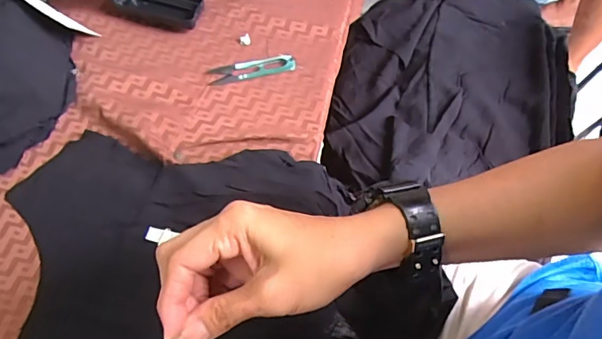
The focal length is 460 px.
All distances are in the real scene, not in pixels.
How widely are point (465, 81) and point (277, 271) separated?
0.480 meters

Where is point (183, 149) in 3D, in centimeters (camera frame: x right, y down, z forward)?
(-12.4, -2.1, 48.9)

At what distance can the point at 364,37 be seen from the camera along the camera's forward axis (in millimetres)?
719

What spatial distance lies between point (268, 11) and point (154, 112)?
0.199 metres

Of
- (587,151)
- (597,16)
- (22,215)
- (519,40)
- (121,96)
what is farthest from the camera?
(597,16)

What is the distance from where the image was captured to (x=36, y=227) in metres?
0.448

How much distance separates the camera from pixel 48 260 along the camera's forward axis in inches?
16.98

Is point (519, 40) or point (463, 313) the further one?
point (519, 40)

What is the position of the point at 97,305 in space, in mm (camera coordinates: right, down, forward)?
(-180, 121, 410)

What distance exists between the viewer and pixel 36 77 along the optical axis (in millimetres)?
484

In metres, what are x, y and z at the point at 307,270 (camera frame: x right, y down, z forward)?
(0.004, 0.058, 0.263)

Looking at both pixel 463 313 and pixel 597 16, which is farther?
pixel 597 16

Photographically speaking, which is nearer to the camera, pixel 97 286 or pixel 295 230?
pixel 295 230

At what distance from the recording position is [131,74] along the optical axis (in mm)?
527

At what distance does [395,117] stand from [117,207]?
373 millimetres

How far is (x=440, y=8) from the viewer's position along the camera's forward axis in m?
0.704

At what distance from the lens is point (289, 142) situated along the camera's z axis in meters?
0.491

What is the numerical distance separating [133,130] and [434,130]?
1.218 feet

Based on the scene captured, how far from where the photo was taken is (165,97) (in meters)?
0.517

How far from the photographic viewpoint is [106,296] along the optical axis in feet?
1.359

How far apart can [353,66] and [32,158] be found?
45.8 cm

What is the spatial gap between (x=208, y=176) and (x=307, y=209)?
4.10 inches

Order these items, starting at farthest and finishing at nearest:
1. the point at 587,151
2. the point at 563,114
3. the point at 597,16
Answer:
the point at 597,16
the point at 563,114
the point at 587,151
